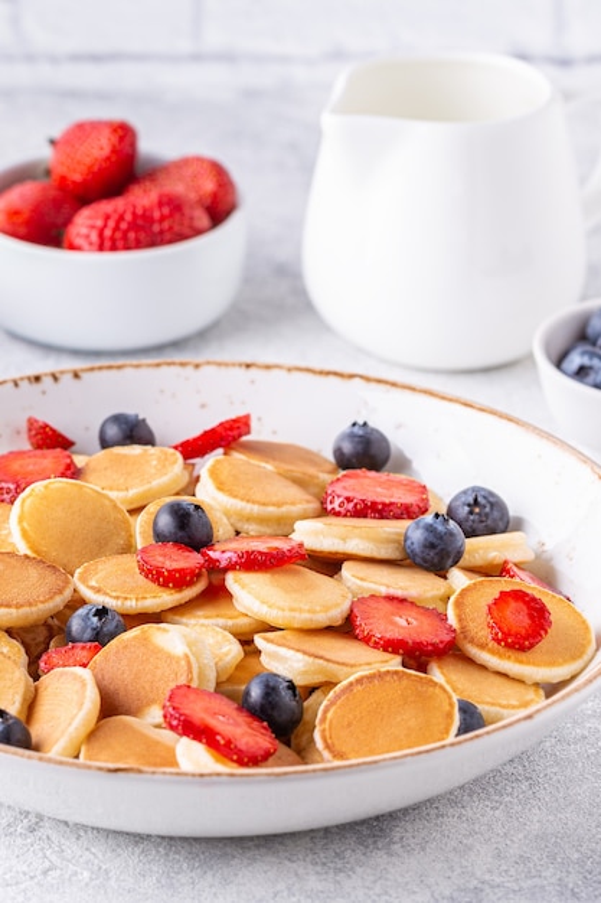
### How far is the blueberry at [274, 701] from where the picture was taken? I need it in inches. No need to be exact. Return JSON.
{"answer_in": 19}

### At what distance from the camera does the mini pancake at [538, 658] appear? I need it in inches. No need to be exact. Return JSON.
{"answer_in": 20}

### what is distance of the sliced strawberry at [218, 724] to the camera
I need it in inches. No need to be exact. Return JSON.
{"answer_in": 19}

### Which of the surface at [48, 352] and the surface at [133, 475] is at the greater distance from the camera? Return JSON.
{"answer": "surface at [48, 352]"}

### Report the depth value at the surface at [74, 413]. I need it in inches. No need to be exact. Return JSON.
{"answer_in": 25}

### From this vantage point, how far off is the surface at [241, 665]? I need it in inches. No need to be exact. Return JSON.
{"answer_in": 20}

